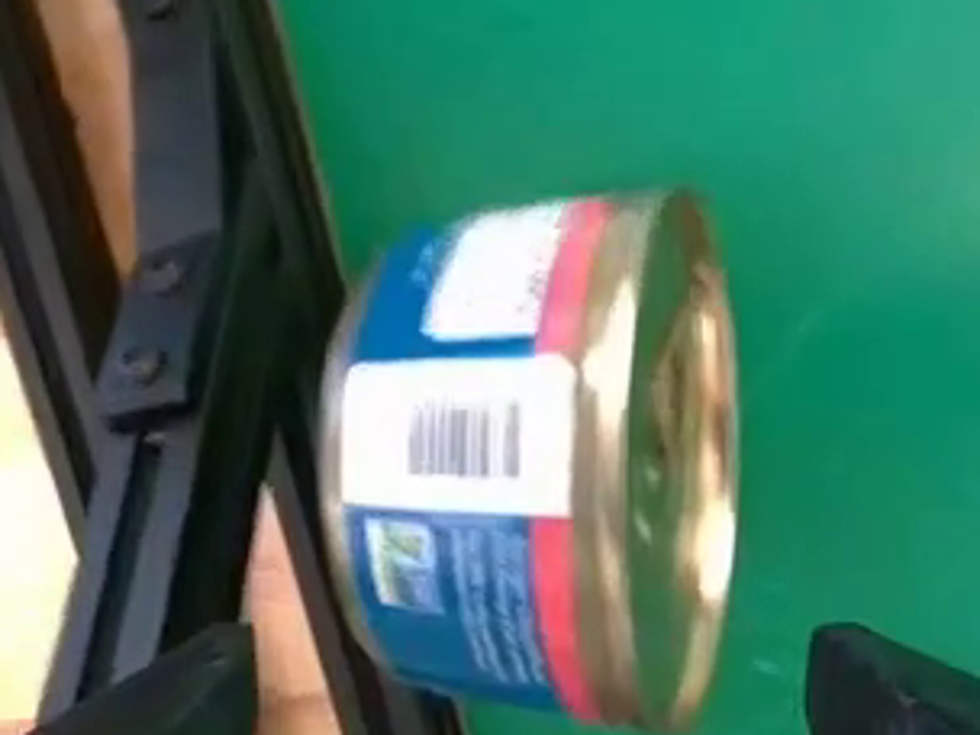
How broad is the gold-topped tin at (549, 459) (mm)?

67 mm

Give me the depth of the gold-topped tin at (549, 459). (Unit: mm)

135 mm

